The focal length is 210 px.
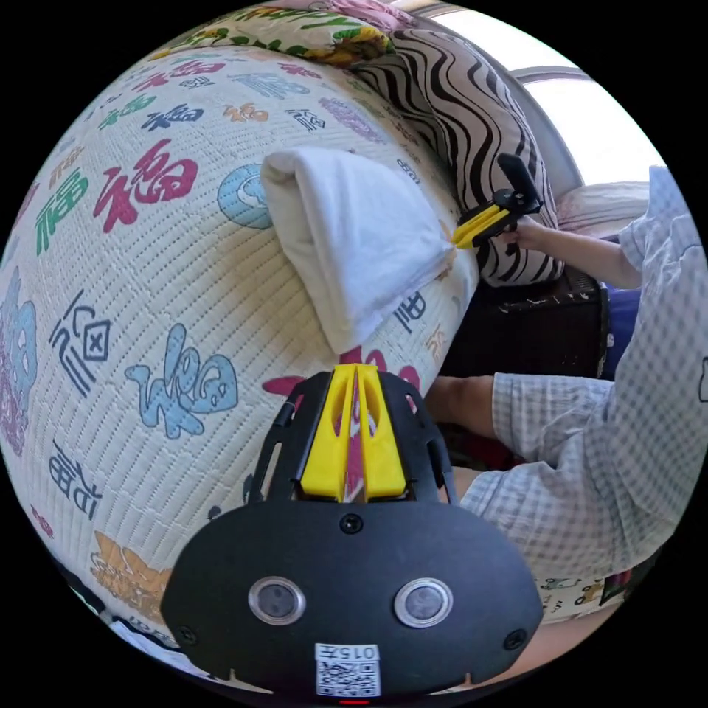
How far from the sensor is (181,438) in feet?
0.386

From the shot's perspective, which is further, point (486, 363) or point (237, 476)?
point (486, 363)

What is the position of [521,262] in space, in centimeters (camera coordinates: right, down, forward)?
(46.0, -27.3, 43.6)

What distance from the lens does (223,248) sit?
140 millimetres

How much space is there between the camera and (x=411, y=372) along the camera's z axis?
26.6 cm

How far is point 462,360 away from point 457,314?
0.409 metres

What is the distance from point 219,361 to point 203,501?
0.389 feet

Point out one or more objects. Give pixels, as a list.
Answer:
- white short sleeve (354, 236)

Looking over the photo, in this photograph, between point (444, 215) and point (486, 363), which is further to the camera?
point (486, 363)

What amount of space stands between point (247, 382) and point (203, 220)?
15.1 centimetres

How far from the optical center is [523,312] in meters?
0.515

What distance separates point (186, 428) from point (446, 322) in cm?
38.1

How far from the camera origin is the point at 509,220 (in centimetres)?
23.3

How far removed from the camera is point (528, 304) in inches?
19.39

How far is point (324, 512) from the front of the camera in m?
0.048

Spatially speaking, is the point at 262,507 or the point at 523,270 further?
the point at 523,270

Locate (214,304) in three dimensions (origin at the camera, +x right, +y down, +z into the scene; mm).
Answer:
(-116, -44, 140)

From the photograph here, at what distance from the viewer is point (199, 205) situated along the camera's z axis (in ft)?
0.395
